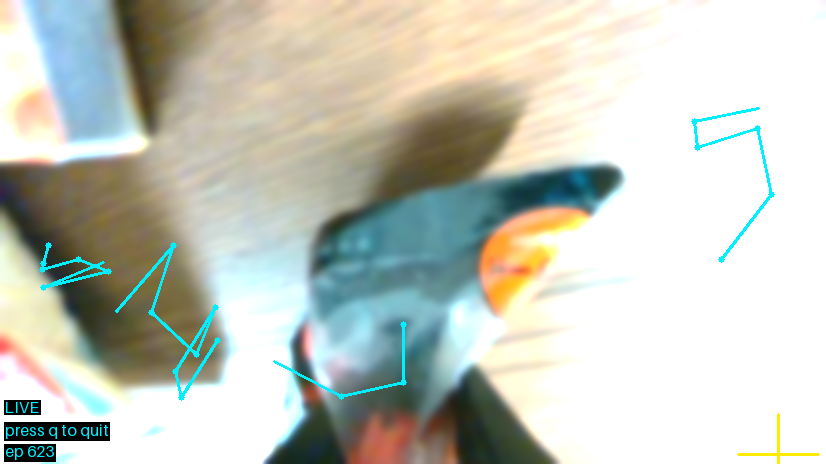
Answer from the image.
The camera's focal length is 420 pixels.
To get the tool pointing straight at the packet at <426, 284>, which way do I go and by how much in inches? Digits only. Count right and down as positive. (0.1, -1.4)
